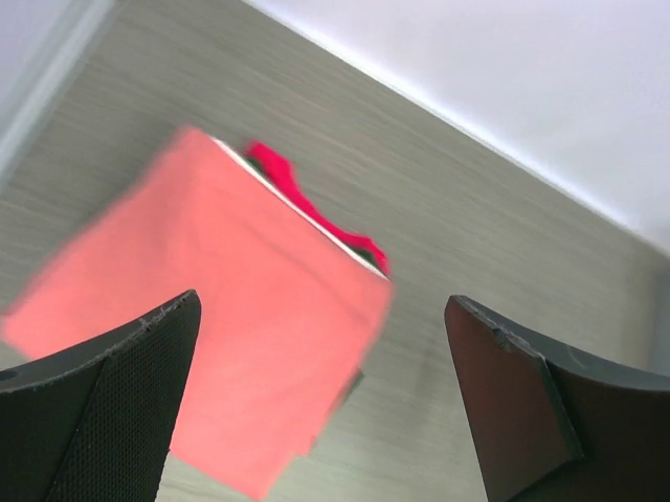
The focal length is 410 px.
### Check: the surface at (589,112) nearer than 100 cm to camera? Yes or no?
Yes.

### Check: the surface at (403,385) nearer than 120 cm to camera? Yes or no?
Yes.

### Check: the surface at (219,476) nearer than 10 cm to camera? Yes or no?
No.

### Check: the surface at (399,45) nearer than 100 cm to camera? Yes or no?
Yes.

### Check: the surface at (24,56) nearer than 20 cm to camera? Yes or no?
No.

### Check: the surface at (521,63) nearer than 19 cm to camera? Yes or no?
No.

